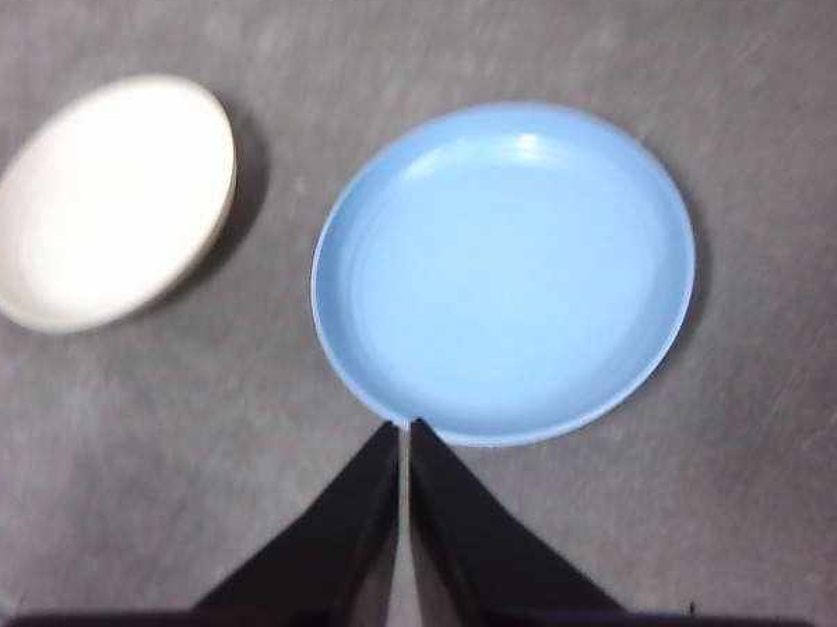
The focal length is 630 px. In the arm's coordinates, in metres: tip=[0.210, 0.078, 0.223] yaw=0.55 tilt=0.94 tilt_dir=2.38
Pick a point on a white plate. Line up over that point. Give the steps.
White plate: at (112, 200)
Spot straight below the gripper: (545, 566)
Offset right in the image ≈ -0.275 m
Offset up in the image ≈ 0.245 m
Image right, in the arm's axes = (cos(yaw), sin(yaw)) = (cos(0.55), sin(0.55)) = (0.853, 0.523)
Image up, in the arm's axes = (-sin(yaw), cos(yaw)) = (-0.523, 0.853)
Move = offset right * image right + offset up * image up = -0.275 * (0.853, 0.523) + 0.245 * (-0.523, 0.853) = (-0.363, 0.065) m
Target = tip + move = (0.210, 0.078) + (-0.363, 0.065) = (-0.153, 0.143) m
Distance to move = sqrt((-0.363)^2 + 0.065^2) = 0.369 m
Lined up to begin with (within 0.02 m)? 0.369 >= 0.02, so no
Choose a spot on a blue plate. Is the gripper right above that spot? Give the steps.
Blue plate: at (503, 267)
Spot straight below the gripper: (545, 566)
Offset right in the image ≈ -0.005 m
Offset up in the image ≈ 0.151 m
Image right, in the arm's axes = (cos(yaw), sin(yaw)) = (cos(0.55), sin(0.55)) = (0.853, 0.523)
Image up, in the arm's axes = (-sin(yaw), cos(yaw)) = (-0.523, 0.853)
Move = offset right * image right + offset up * image up = -0.005 * (0.853, 0.523) + 0.151 * (-0.523, 0.853) = (-0.083, 0.126) m
Target = tip + move = (0.210, 0.078) + (-0.083, 0.126) = (0.127, 0.204) m
Distance to move = sqrt((-0.083)^2 + 0.126^2) = 0.151 m
Lined up (within 0.02 m)? 0.151 >= 0.02, so no
